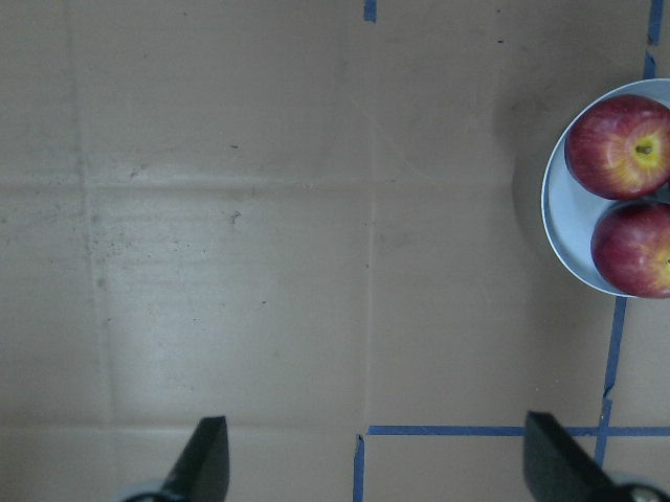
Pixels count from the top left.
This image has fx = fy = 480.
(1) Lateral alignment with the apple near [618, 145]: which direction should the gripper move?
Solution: Right
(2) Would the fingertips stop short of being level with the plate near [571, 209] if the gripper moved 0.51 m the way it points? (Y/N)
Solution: N
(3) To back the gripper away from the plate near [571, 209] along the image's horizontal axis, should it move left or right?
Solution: Left
